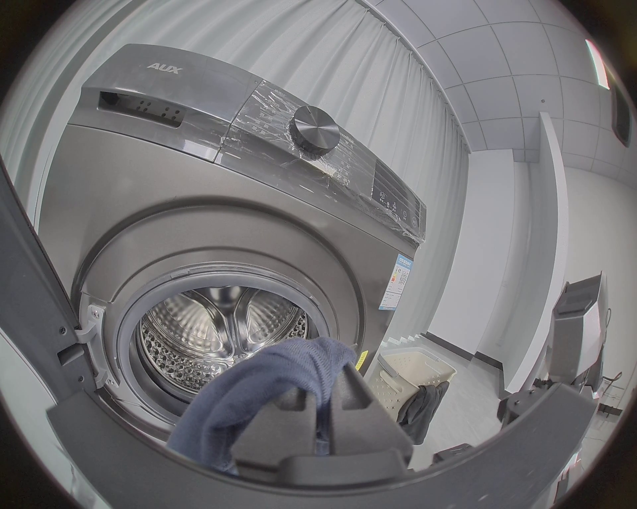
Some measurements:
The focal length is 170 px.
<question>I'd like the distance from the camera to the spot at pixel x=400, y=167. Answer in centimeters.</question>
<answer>Around 106.6 cm.</answer>
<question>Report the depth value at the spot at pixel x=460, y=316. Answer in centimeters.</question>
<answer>Around 168.6 cm.</answer>
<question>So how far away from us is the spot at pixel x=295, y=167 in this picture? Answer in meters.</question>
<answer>Around 0.170 m.</answer>
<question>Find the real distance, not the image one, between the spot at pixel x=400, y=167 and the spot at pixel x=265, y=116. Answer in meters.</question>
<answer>Around 1.213 m.</answer>
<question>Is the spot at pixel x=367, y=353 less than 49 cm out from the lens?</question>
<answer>Yep.</answer>
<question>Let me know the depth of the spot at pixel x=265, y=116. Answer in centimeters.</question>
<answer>Around 14.2 cm.</answer>
